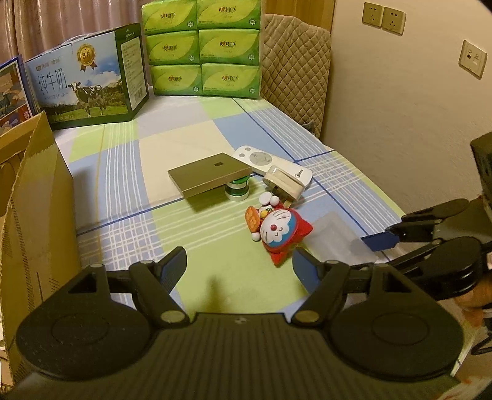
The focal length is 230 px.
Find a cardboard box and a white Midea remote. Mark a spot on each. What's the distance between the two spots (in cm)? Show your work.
Cardboard box: pixel (89, 79), depth ~ 33.9 cm
White Midea remote: pixel (260, 160), depth ~ 31.6 cm
Difference in the image plane ~ 37.2 cm
Depth difference = 33.9 - 31.6 = 2.3 cm
Total distance = sqrt(difference in the image plane**2 + depth difference**2) = sqrt(37.2**2 + 2.3**2) = 37.3 cm
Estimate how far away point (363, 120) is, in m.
0.75
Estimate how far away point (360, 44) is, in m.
0.61
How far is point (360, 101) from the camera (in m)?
0.73
